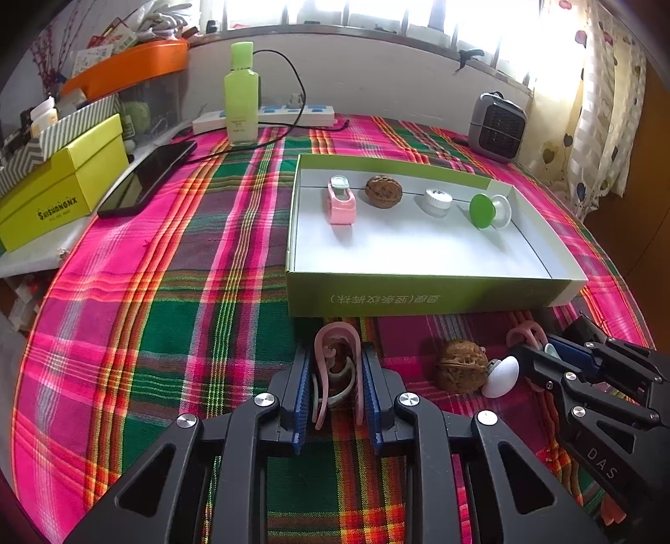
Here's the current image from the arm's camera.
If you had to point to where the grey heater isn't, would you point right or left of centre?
left

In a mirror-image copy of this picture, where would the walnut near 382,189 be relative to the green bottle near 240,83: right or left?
left

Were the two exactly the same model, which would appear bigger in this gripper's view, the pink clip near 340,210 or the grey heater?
the pink clip

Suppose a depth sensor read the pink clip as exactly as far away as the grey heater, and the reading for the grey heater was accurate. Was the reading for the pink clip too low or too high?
too high

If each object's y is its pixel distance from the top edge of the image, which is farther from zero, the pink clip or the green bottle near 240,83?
the pink clip

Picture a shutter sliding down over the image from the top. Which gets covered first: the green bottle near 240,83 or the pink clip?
the green bottle

